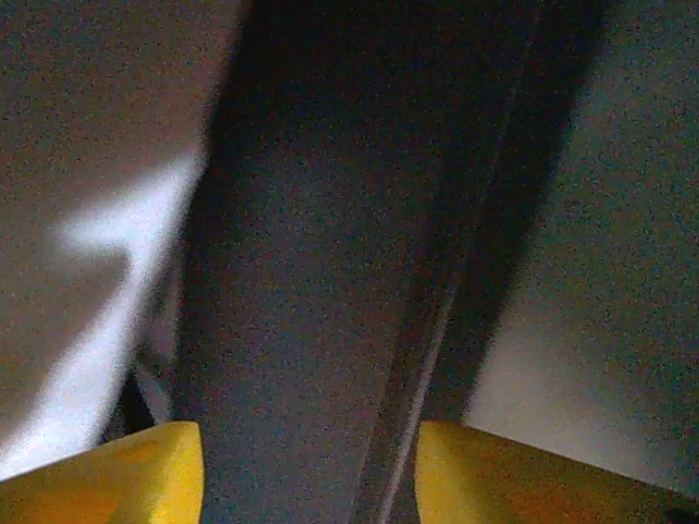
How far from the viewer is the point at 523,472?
2.94 inches

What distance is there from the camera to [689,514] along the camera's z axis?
66mm

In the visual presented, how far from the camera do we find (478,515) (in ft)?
0.215

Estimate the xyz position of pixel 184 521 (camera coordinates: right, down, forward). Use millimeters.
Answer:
(-24, 37, 84)

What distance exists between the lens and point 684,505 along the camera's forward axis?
6.8 cm

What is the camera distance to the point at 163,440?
3.19 inches

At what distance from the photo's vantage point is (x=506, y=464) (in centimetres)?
7.6

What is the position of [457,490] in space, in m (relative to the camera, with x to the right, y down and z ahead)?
(0.013, 0.027, 0.072)

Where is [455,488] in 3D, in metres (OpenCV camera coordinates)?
(0.013, 0.027, 0.073)

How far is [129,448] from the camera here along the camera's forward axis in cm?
7.9

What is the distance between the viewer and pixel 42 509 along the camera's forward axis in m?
0.066

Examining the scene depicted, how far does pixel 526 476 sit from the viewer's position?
0.074 m
